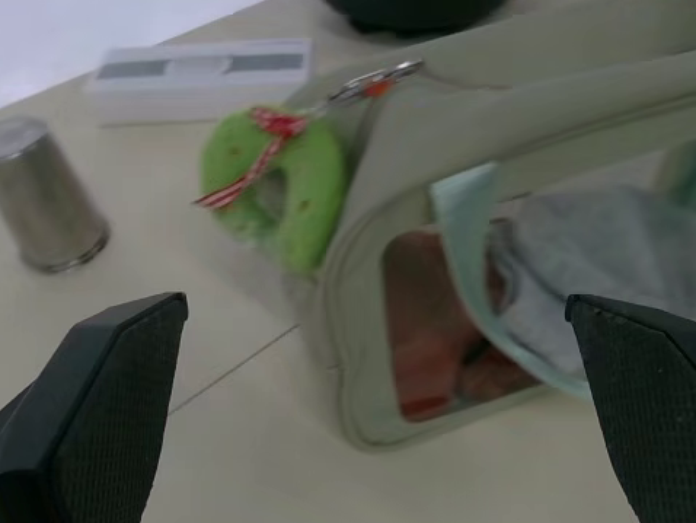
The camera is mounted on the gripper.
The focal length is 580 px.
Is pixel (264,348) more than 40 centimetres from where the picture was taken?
no
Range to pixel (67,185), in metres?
0.348
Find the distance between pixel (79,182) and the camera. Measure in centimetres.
36.1
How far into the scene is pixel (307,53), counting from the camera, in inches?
18.7
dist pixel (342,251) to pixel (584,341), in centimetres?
10.1
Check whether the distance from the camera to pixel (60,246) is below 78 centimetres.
yes
